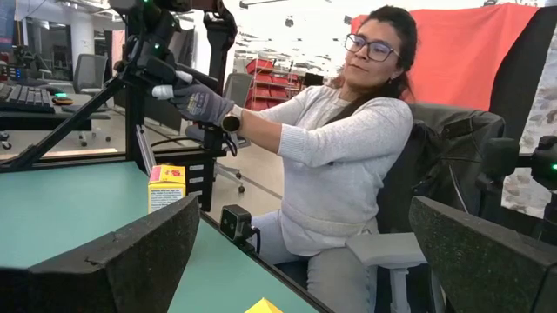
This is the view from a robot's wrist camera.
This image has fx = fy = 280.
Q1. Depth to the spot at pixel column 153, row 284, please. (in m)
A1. 0.076 metres

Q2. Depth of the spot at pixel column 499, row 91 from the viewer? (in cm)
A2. 134.0 centimetres

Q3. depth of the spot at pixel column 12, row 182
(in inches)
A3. 21.3 inches

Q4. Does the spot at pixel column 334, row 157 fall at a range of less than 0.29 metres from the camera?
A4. no

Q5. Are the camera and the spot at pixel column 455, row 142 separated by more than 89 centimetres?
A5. no

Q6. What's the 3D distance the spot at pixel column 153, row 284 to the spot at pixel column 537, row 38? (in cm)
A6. 173.9 centimetres

